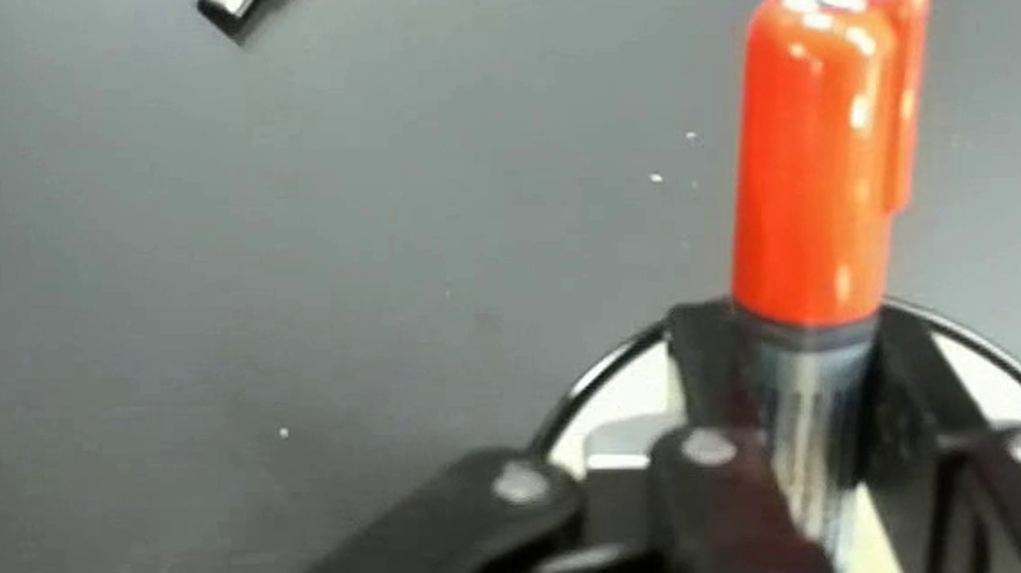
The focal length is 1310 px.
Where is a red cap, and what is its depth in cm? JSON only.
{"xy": [835, 49], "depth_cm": 14.0}
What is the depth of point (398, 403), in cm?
26.8
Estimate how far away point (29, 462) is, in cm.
25.6
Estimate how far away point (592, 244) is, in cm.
28.3
